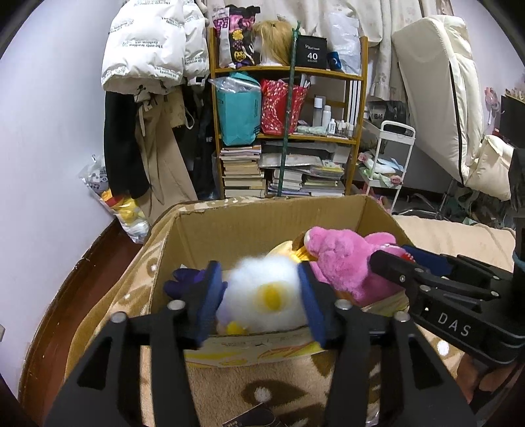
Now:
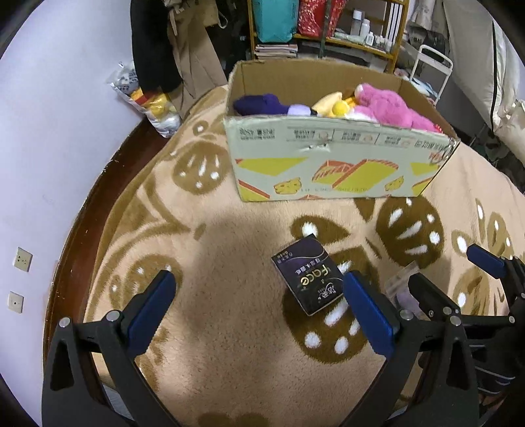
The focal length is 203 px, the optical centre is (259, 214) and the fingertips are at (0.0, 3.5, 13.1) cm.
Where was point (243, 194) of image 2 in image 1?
[191, 365]
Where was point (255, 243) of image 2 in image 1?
[207, 407]
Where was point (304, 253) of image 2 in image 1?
[253, 423]
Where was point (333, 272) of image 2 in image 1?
out of view
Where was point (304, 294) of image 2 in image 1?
out of view
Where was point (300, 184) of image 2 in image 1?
[246, 360]
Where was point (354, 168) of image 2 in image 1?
[303, 346]
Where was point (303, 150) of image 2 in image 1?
[239, 349]
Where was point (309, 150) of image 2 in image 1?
[246, 349]
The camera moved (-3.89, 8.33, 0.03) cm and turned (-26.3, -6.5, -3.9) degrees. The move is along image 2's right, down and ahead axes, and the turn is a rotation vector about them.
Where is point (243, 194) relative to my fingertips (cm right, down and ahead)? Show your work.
Same point in image 1: (191, 365)
Lens distortion: too large to triangulate
Estimated depth ~ 21.0 cm
Right of the camera = (x - centre x) * depth / focal length = (243 - 259) * 21.0 / 203 = -1.7 cm
Down from the camera = (y - centre y) * depth / focal length = (194 - 214) * 21.0 / 203 = -2.1 cm
From the fingertips = (right, down, depth) - fingertips = (-1.7, -2.1, 21.0) - (0.0, 3.5, 13.1) = (-1.7, -5.6, 7.9) cm
Between the fingers? no
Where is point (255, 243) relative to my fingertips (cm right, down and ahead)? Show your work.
Same point in image 1: (207, 407)
Lens distortion: too large to triangulate
Estimated depth ~ 20.5 cm
Right of the camera = (x - centre x) * depth / focal length = (255 - 259) * 20.5 / 203 = -0.4 cm
Down from the camera = (y - centre y) * depth / focal length = (243 - 214) * 20.5 / 203 = 2.9 cm
From the fingertips = (right, down, depth) - fingertips = (-0.4, 2.9, 20.5) - (0.0, 3.5, 13.1) = (-0.4, -0.6, 7.4) cm
Between the fingers? no
